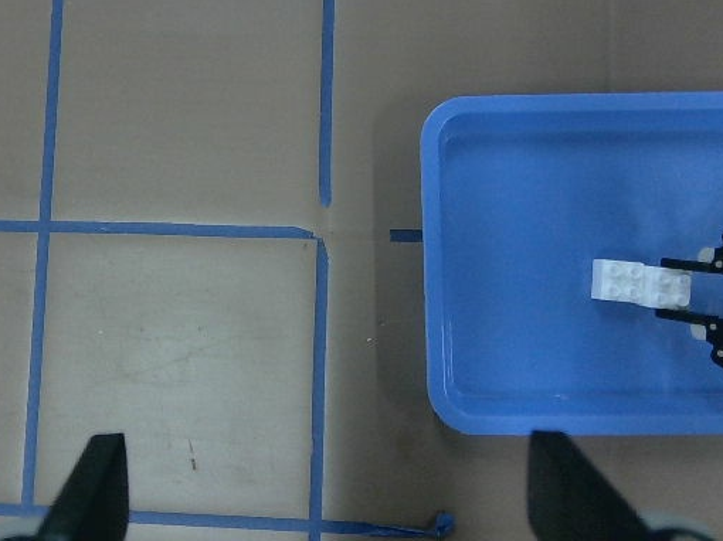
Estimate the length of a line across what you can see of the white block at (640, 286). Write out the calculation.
Real size ≈ 3.1 cm
Edges: (637, 304), (644, 265)
Apparent size = √((644 - 637)² + (304 - 265)²) = 40 px
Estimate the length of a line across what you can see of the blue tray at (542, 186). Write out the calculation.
Real size ≈ 26.1 cm
Edges: (575, 96), (579, 433)
Apparent size = √((579 - 575)² + (433 - 96)²) = 337 px
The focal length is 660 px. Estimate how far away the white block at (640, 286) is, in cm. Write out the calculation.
Distance from the camera = focal length × real size / apparent size = 660 × 3.1 / 40 = 51.1 cm
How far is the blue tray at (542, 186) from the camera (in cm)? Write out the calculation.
Distance from the camera = focal length × real size / apparent size = 660 × 26.1 / 337 = 51.1 cm
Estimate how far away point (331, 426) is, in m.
0.542
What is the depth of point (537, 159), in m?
0.547
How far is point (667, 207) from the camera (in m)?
0.537
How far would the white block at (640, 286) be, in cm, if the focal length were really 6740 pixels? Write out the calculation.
Distance from the camera = focal length × real size / apparent size = 6740 × 3.1 / 40 = 522.4 cm
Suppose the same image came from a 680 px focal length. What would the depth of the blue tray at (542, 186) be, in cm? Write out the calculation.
Distance from the camera = focal length × real size / apparent size = 680 × 26.1 / 337 = 52.7 cm
